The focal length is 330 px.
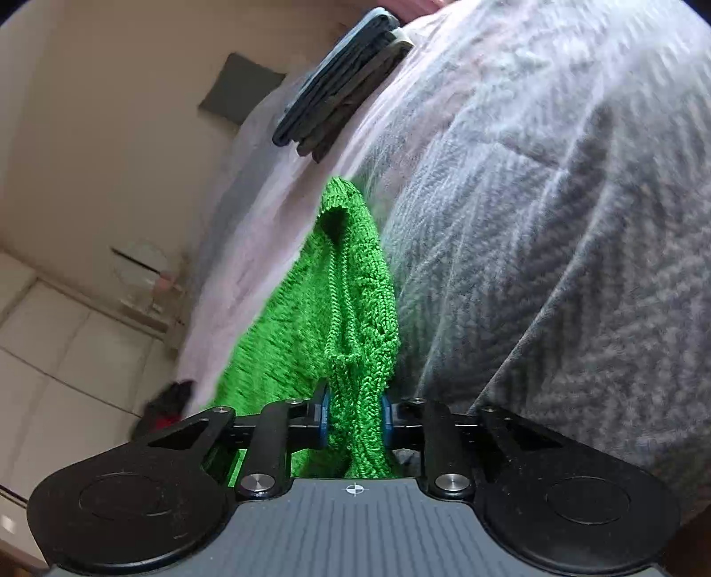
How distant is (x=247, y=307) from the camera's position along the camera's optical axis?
2.066 ft

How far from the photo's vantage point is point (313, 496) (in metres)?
0.056

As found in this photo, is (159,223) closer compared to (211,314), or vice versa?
(211,314)

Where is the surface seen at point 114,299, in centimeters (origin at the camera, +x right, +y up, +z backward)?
(-180.7, 5.4, -192.6)

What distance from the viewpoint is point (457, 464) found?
0.062 metres

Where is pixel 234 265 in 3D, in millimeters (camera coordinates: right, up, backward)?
(-379, 127, -939)

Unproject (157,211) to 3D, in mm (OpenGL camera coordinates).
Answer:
(-1293, 615, -1752)

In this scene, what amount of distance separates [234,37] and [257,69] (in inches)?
10.99

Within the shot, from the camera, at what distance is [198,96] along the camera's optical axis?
1467 millimetres

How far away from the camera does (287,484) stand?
0.192ft

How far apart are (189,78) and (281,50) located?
0.571 m

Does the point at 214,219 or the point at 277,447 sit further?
the point at 214,219

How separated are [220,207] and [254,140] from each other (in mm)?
350

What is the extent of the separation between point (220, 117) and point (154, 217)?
764 mm

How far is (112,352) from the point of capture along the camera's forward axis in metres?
1.942

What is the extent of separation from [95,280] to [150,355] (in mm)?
719

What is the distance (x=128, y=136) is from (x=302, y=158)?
5.253 feet

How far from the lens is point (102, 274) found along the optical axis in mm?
1807

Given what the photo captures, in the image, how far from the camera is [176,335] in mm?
1971

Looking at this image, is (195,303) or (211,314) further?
(195,303)

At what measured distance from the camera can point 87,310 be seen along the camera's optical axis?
6.315ft

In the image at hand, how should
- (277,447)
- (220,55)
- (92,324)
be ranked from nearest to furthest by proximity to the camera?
1. (277,447)
2. (220,55)
3. (92,324)

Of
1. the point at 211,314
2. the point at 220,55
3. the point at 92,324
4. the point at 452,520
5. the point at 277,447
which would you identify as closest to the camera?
the point at 452,520
